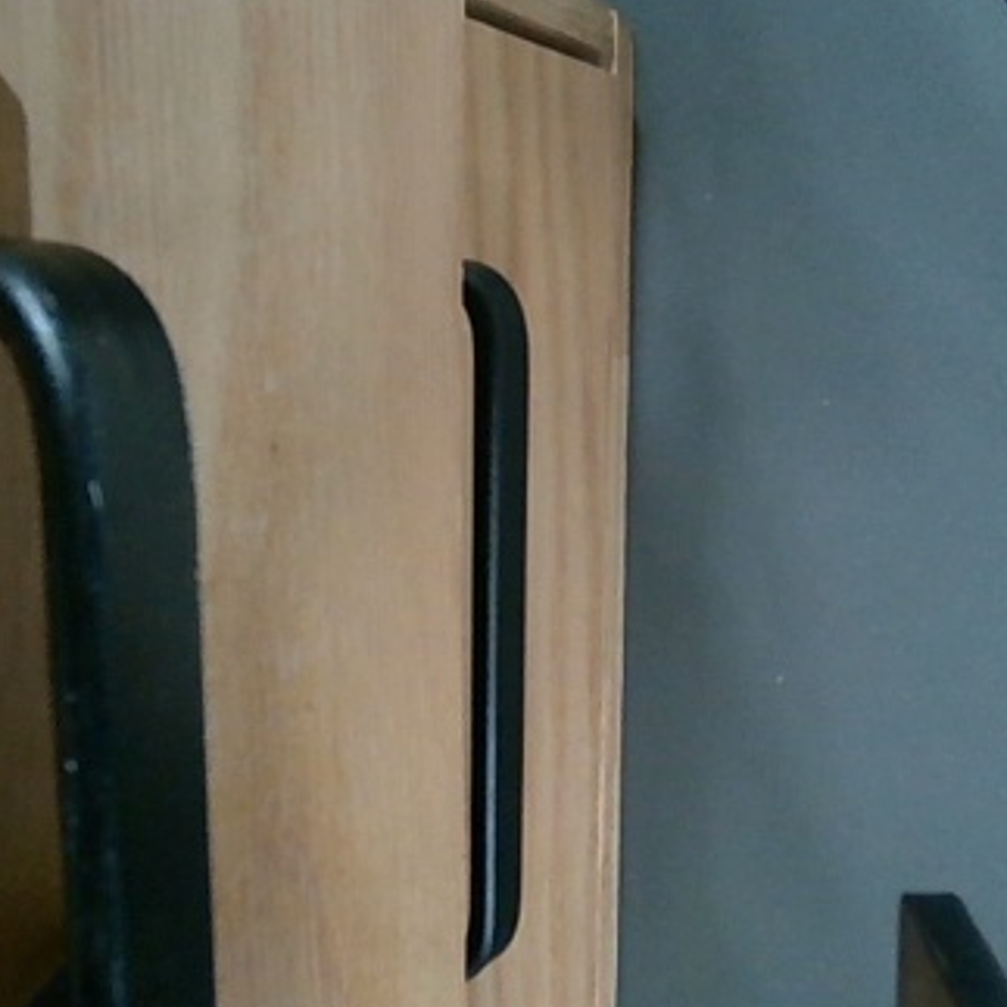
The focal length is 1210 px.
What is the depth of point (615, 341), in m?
0.379
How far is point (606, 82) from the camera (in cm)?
35.8
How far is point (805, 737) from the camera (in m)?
0.381
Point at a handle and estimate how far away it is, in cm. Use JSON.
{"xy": [491, 303], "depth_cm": 25.6}
